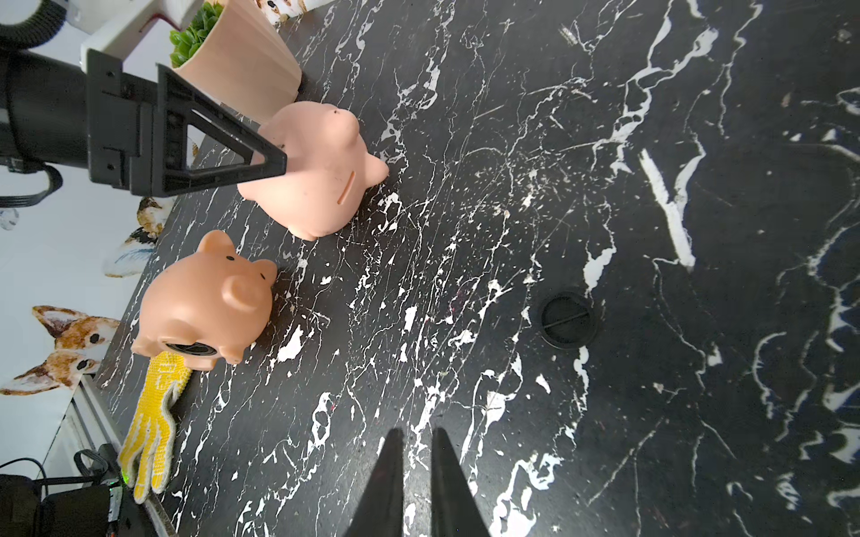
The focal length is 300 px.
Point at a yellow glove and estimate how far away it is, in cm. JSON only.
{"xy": [150, 437], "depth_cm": 38.4}
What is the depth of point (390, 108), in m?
0.351
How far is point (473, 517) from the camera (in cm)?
6.1
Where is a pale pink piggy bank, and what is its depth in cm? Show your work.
Location: (311, 200)
Edges: (269, 216), (354, 115)
Span in the image = √((354 - 269)² + (216 - 115)²) = 132 px
True span ≈ 11.2 cm
Depth = focal length × true span / span in the image = 300 × 11.2 / 132 = 25.5 cm
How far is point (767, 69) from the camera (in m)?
0.186
